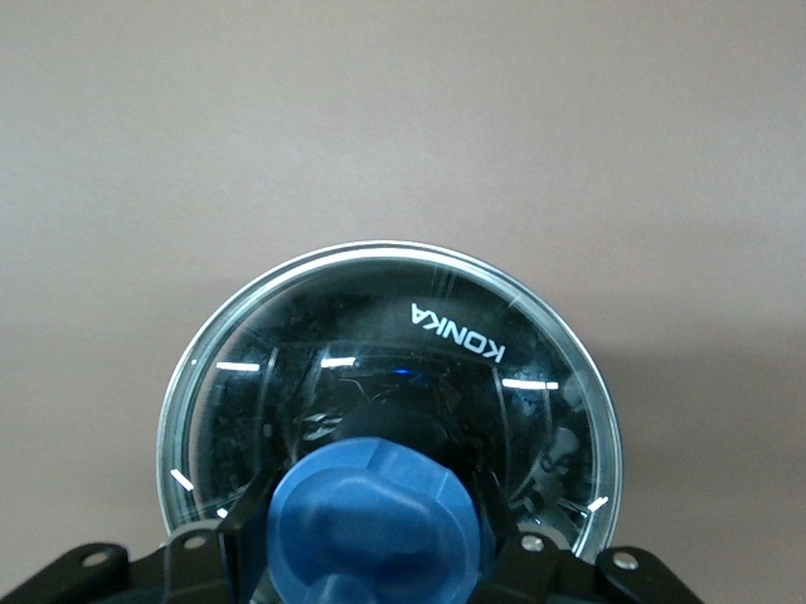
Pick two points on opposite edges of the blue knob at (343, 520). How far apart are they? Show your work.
Physical span: about 5.5 cm
Opposite edges: (267, 520), (479, 520)
Span in pixels = 479 - 267 = 212 px
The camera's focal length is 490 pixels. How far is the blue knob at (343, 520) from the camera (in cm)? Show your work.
Depth = focal length * physical span / span in pixels = 490 * 5.5 / 212 = 12.7 cm
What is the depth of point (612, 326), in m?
0.265
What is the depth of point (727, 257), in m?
0.259
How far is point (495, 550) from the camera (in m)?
0.123
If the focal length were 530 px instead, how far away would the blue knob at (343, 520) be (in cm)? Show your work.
Depth = focal length * physical span / span in pixels = 530 * 5.5 / 212 = 13.8 cm
